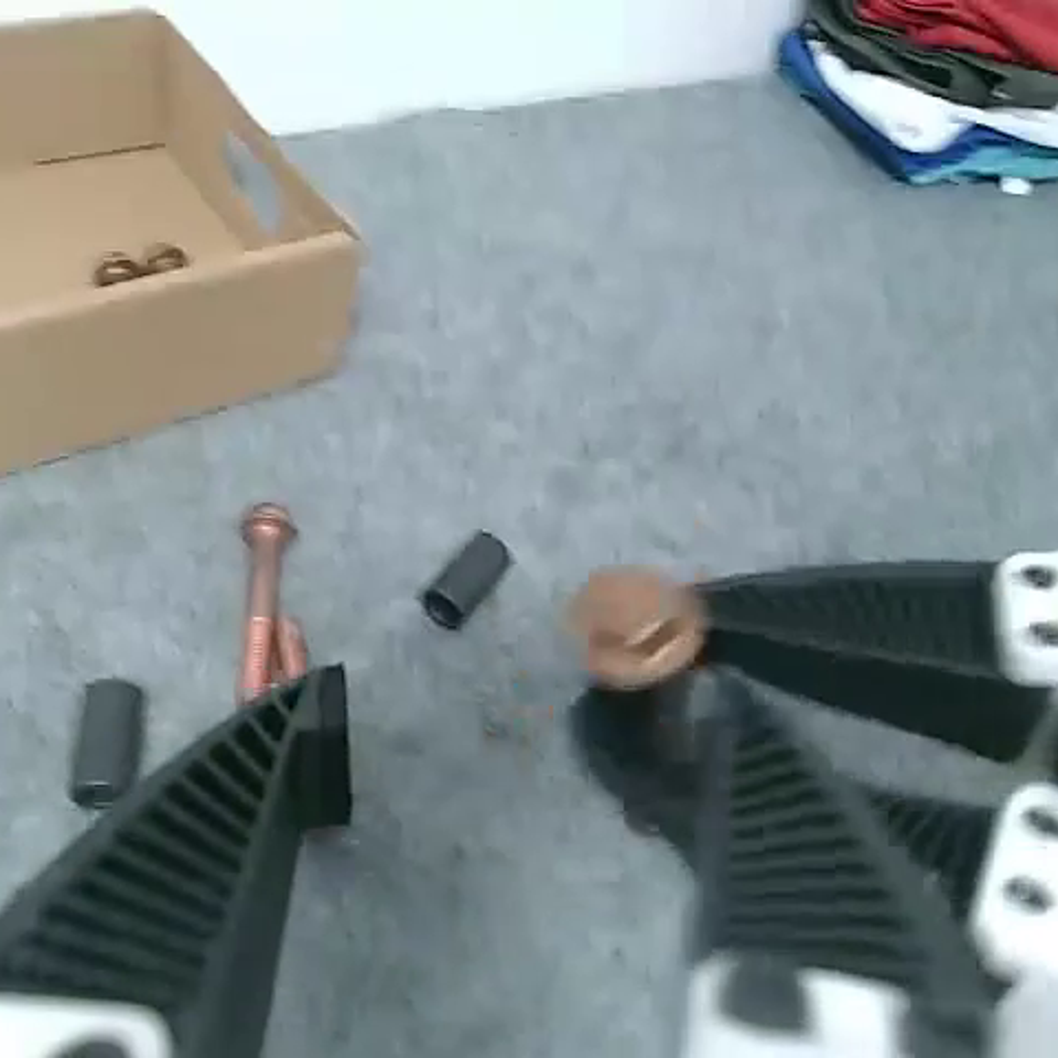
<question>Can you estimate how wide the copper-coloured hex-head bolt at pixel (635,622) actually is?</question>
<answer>2.0 cm.</answer>
